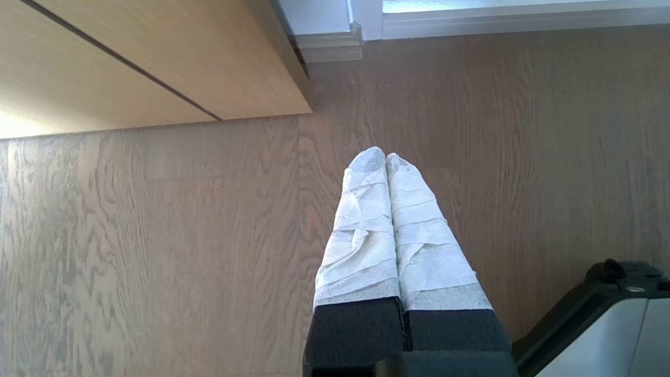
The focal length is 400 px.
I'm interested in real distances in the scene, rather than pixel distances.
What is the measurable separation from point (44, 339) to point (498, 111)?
845 mm

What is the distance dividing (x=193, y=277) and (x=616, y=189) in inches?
27.40

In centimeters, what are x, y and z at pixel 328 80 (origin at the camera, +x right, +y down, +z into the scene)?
(-1.0, -18.3, 67.3)

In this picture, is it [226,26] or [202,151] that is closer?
[226,26]

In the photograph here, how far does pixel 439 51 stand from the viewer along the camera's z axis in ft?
2.170

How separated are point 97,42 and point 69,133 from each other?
0.390 m

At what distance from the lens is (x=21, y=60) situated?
1.305 feet

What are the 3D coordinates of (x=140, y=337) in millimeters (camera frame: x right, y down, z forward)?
(-319, 244, 659)

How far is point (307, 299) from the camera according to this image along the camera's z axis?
643 millimetres

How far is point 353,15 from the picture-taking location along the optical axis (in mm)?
570

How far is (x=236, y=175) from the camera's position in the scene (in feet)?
2.183

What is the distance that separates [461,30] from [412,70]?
0.333 ft

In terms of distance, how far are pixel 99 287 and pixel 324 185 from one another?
415 millimetres

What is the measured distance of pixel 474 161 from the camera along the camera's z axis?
64.2cm

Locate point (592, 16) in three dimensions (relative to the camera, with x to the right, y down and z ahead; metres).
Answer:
(0.409, -0.274, 0.611)

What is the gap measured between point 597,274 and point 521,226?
12.5cm

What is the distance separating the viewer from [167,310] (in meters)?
0.658

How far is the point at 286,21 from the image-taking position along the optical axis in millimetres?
564

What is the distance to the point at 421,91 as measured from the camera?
2.161ft

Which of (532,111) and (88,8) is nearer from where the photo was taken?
(88,8)
